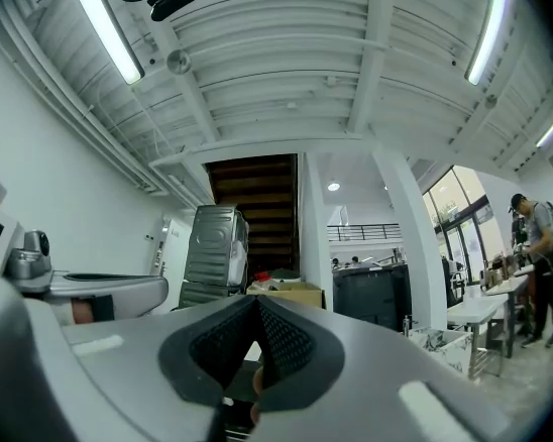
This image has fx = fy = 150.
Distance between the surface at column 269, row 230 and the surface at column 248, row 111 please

Estimated: 175.4 cm.

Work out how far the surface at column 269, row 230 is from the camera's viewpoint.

254.2 cm.

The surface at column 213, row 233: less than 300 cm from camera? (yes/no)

Yes.

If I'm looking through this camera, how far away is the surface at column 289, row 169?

The surface at column 289, row 169 sits about 202.5 cm away.

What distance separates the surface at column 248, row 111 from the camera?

143.8 cm or so.

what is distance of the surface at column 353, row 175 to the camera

Looks like 552.5 cm.

